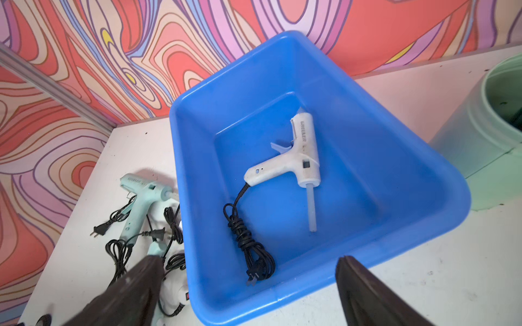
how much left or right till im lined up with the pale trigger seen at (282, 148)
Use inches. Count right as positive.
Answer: +2.3
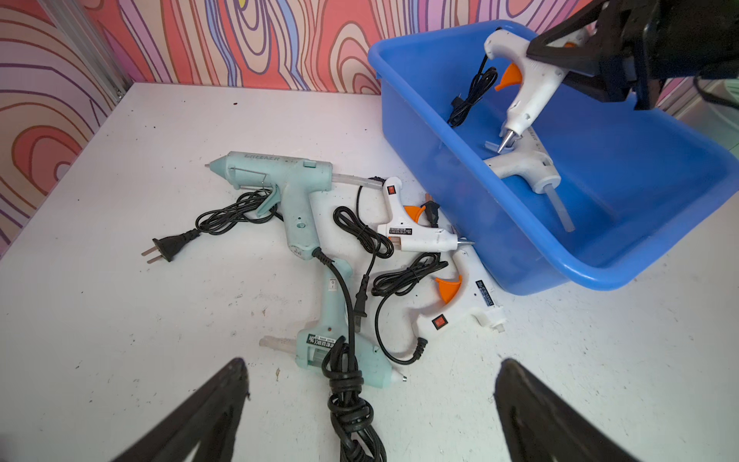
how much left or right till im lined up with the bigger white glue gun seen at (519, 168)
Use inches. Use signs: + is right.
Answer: +9.0
